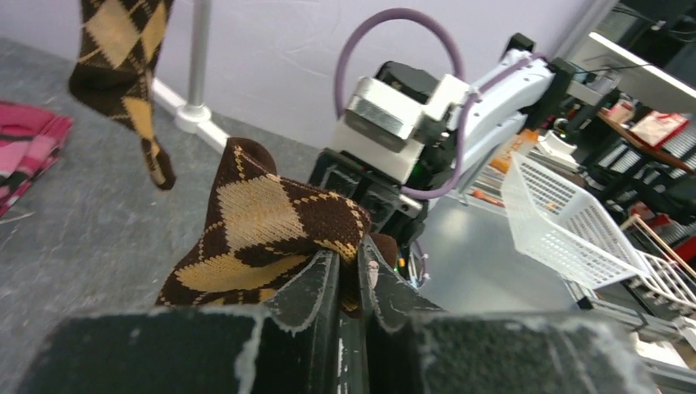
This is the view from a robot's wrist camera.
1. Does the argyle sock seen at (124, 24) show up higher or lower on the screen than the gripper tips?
higher
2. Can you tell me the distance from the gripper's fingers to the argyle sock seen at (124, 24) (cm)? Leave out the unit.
25.8
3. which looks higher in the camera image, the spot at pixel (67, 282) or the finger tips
the finger tips
